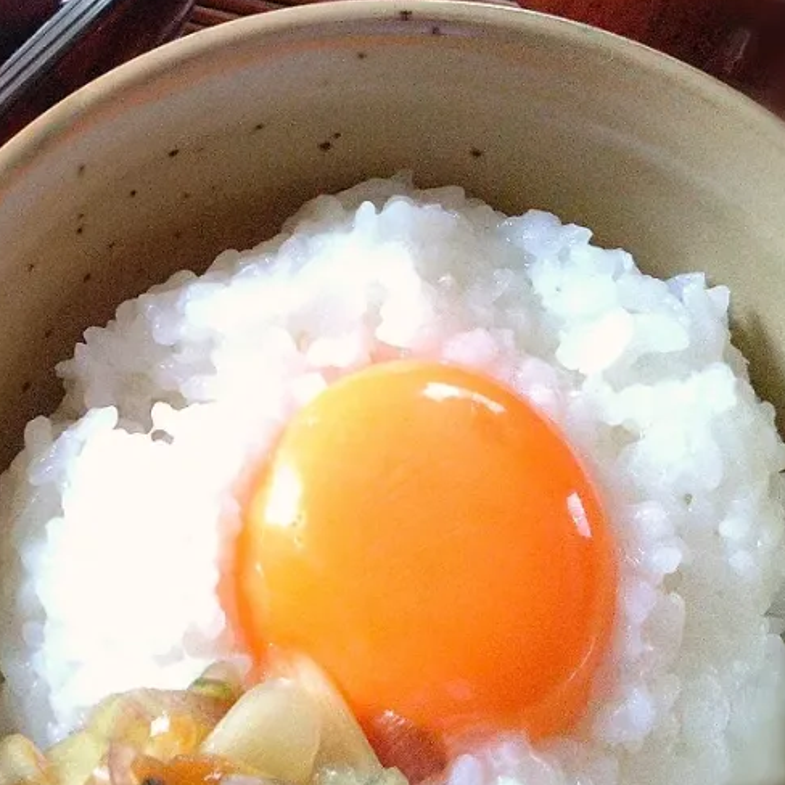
[request] Looking at the picture, what's the actual width of the raw egg yolk?
[reply] Roughly 40 mm.
[request] What's the distance to the raw egg yolk from the camera position?
[reply] Roughly 231 mm.
[request] Tell me the distance between the camera and the white rice mound.
[reply] Roughly 237 mm.
